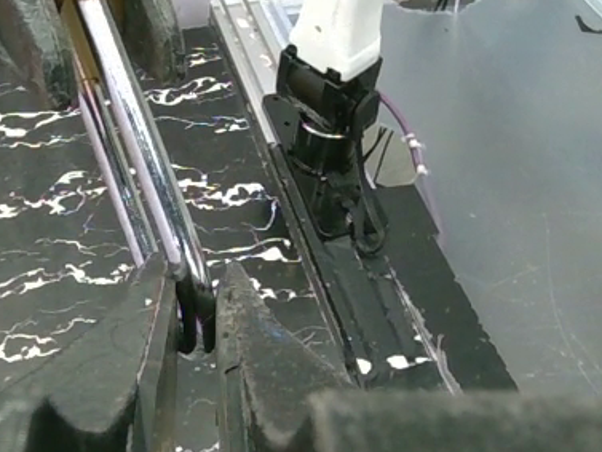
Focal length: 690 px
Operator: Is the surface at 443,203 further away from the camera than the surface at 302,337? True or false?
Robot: True.
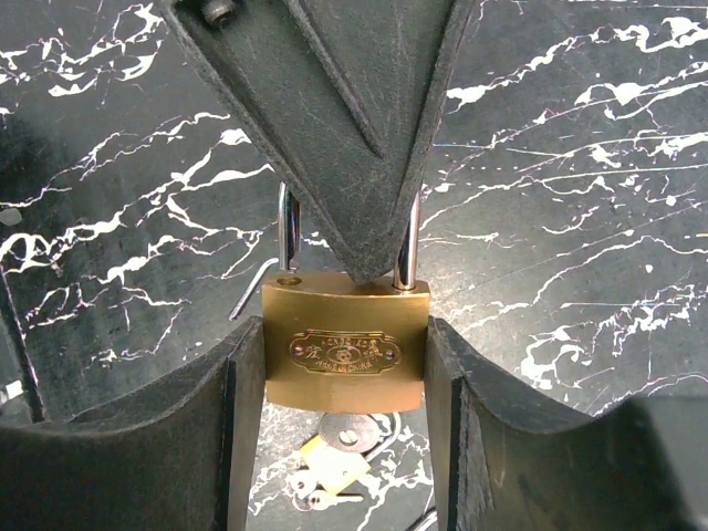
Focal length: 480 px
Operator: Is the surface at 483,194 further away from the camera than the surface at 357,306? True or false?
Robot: True.
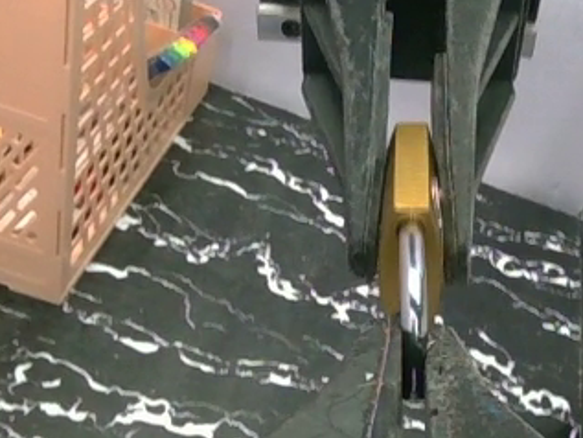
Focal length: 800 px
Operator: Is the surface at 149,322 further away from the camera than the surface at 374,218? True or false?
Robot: True.
